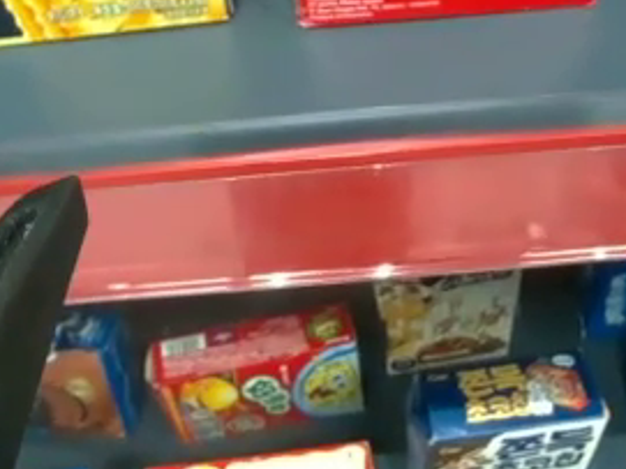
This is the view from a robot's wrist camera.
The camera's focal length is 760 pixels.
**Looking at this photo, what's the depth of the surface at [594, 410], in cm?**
Close to 41.1 centimeters.

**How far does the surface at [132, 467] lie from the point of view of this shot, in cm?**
I'd estimate 54.9 centimeters.

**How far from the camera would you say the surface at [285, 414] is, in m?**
Approximately 0.557 meters.

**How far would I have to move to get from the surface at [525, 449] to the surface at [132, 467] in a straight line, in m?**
I'd say 0.285 meters.

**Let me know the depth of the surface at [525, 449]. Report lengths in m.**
The surface at [525, 449] sits about 0.422 meters away.

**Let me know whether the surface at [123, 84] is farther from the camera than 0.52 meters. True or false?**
False

